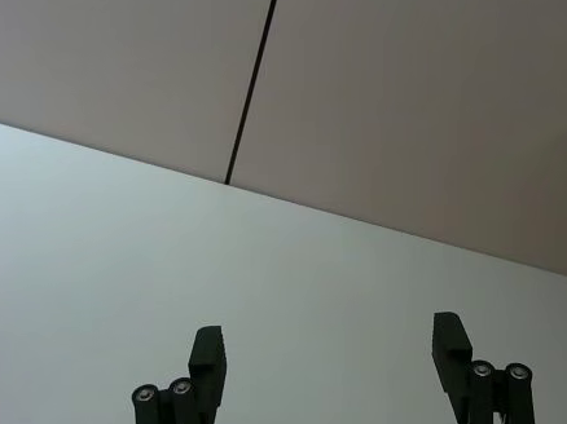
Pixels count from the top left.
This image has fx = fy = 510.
distance camera to the point at (298, 406): 12.8 inches
the point at (56, 256) depth value: 14.2 inches
farther from lens, the point at (540, 255) or the point at (365, 3): the point at (540, 255)
sensor-to-point at (106, 268) distance: 14.3 inches
